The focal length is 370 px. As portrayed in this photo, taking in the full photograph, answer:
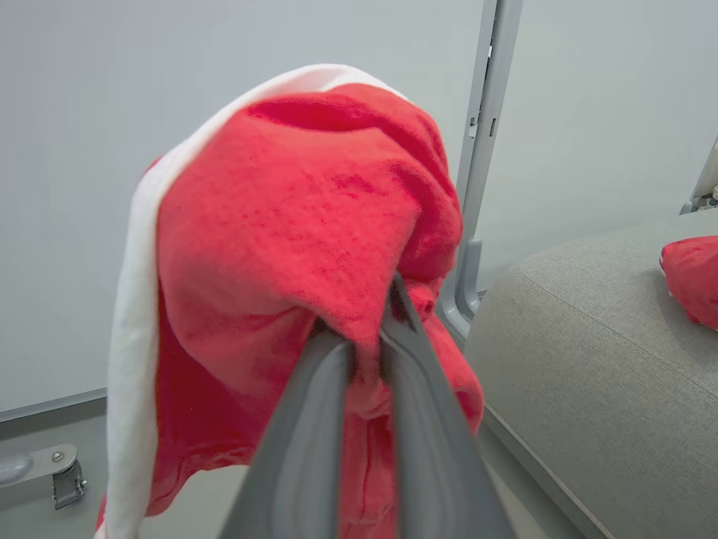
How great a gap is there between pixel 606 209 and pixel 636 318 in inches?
28.86

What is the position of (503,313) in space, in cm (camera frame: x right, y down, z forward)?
(20.6, 6.2, 52.3)

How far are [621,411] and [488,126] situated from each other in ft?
1.736

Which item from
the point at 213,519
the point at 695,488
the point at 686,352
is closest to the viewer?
the point at 695,488

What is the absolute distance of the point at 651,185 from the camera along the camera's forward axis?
41.08 inches

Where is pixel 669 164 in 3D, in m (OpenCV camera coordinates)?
(0.906, -0.306, 1.031)

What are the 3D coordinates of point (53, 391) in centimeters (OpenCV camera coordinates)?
(-48.4, 19.3, 56.4)

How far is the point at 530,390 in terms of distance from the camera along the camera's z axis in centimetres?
48.4

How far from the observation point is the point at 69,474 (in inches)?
19.57

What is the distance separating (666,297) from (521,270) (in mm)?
169

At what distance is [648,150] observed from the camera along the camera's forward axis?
952 mm

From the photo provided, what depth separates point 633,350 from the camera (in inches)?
15.32

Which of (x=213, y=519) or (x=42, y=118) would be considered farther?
(x=213, y=519)

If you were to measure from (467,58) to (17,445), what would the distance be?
39.20 inches

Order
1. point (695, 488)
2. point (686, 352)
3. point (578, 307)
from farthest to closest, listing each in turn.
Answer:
point (578, 307) > point (686, 352) > point (695, 488)

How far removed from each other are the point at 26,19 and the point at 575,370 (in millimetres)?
719

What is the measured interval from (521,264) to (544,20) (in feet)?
1.506

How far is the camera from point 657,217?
114.7 cm

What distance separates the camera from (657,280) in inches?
17.77

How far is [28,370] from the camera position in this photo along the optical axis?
531mm

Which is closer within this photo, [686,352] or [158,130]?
[686,352]

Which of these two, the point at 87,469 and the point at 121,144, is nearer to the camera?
the point at 121,144

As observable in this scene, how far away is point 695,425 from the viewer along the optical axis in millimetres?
331
